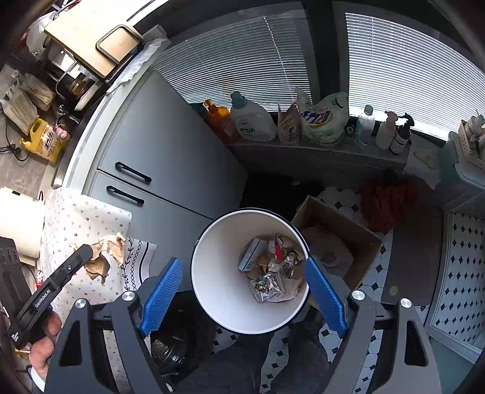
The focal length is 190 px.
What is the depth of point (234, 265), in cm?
50.6
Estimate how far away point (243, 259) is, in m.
0.52
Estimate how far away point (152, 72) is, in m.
0.38
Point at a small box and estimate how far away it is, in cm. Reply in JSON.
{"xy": [258, 246], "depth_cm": 51.7}
